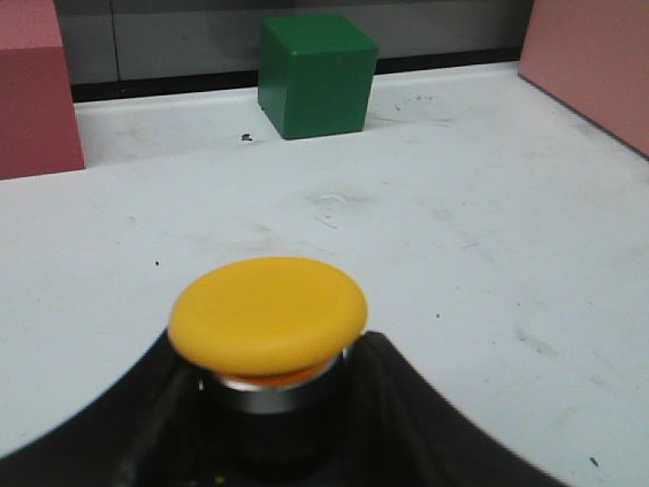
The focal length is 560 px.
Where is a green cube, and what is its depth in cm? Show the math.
Pixel: (318, 61)
Opposite edges: (318, 15), (318, 135)
Size in the image = 135 − 15 = 120 px
Real size ≈ 6.6 cm
Distance = focal length × real size / size in the image = 560 × 6.6 / 120 = 30.8 cm
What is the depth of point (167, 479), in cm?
8.8
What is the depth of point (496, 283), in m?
0.228
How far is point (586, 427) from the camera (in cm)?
17.8
